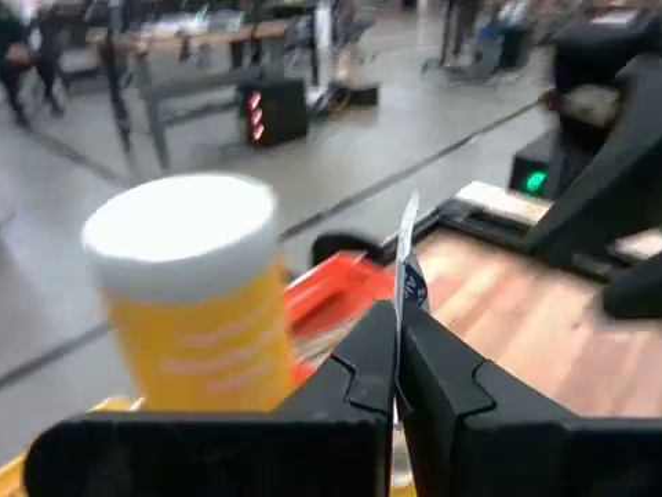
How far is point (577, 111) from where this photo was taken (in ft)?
0.61

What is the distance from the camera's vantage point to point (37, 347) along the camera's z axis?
1800 millimetres

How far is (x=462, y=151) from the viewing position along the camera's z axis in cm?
365.1

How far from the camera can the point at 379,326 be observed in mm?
89

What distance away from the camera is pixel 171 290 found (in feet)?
0.76

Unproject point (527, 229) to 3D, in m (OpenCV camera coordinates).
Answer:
(0.290, -0.028, 0.644)

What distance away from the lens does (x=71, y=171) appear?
11.322 feet

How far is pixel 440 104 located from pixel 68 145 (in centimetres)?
370.6

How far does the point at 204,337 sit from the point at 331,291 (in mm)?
268

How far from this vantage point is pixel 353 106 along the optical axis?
16.048 feet

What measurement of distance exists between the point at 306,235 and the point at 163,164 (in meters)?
1.61

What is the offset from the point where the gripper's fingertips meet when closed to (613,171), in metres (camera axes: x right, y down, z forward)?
(0.080, -0.046, 0.037)

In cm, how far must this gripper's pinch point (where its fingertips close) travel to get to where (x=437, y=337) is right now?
2.6

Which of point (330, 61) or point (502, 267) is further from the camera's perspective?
point (330, 61)

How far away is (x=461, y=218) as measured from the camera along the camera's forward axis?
674 mm

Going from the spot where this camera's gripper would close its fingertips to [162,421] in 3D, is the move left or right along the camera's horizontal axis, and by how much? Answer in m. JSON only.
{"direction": "left", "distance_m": 0.029}

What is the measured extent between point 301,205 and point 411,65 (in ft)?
13.22

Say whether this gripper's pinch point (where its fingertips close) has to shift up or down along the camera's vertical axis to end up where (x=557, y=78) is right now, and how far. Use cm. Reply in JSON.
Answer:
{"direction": "up", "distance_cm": 9.5}

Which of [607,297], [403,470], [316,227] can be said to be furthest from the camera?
[316,227]

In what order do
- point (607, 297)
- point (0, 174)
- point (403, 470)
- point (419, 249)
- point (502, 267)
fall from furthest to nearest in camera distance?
point (0, 174), point (419, 249), point (502, 267), point (403, 470), point (607, 297)

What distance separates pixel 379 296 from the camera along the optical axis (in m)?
0.48

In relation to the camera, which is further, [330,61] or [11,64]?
[330,61]

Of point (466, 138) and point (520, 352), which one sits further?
point (466, 138)

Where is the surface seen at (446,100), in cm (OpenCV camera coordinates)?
(131.7, -169.1, 503.7)

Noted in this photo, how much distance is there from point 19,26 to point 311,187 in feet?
9.99

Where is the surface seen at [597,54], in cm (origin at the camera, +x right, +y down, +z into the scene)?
(10.9, -7.9, 17.6)

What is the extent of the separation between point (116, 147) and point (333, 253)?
3918 millimetres
